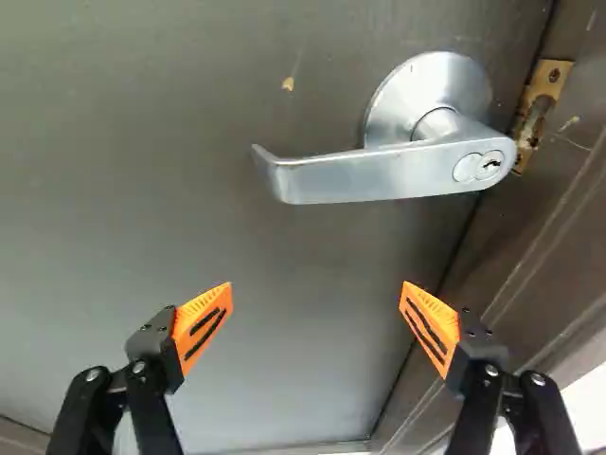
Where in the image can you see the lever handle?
(379,175)

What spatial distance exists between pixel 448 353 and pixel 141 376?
150 millimetres

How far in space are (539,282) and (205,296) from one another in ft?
0.767

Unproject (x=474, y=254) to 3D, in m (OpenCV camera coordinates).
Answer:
(0.154, 0.016, 0.212)

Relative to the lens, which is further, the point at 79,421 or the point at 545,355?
the point at 545,355

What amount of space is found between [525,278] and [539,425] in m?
0.117

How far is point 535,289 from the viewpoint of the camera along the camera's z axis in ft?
0.521

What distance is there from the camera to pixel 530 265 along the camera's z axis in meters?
0.160

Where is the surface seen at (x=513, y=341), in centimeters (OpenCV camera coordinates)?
(16.4, 8.4, 18.0)

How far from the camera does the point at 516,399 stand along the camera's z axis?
0.100m

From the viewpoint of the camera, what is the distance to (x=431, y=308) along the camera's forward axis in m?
0.143

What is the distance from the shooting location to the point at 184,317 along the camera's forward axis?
0.440ft

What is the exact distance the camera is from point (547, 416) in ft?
0.273

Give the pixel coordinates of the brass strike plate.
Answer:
[542, 109]

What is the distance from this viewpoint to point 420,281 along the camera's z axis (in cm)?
26.1

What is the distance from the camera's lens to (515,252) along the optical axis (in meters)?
0.170

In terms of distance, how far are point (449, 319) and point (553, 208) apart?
0.101 metres

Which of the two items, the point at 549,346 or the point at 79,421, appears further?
the point at 549,346

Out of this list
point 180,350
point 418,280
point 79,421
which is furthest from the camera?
point 418,280
